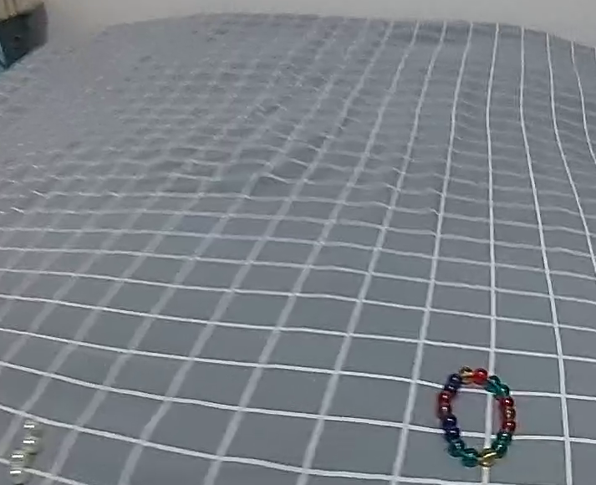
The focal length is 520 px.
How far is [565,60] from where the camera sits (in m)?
0.808

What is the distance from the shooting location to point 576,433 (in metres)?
0.260

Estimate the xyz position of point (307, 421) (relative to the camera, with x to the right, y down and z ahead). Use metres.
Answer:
(0.004, 0.103, 0.287)

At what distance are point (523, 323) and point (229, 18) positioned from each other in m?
0.906

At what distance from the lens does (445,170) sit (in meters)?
0.564

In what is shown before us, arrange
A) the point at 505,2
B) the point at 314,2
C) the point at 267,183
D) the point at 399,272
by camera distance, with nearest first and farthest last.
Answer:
the point at 399,272 → the point at 267,183 → the point at 505,2 → the point at 314,2

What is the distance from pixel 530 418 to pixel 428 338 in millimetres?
92

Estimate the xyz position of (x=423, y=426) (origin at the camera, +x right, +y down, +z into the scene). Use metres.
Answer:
(0.071, 0.105, 0.277)

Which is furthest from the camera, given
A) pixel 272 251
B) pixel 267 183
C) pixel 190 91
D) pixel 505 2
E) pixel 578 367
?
pixel 505 2

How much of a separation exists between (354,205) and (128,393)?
0.281 m

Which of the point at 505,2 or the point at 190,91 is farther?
the point at 505,2

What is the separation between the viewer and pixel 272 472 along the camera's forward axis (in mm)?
258

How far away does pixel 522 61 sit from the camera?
2.628 ft

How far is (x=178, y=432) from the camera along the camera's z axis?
285 millimetres

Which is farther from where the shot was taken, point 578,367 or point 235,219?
point 235,219

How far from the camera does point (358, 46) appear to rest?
87.9 cm

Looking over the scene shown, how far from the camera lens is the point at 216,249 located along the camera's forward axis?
0.448 m

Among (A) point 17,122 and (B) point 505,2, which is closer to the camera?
(A) point 17,122

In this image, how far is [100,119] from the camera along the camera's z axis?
763 mm

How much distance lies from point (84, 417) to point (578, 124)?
2.338 feet

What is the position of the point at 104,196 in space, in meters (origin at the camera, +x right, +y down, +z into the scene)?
(-0.218, -0.059, 0.555)

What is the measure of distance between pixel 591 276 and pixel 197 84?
2.176 ft

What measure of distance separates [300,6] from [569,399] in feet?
3.128
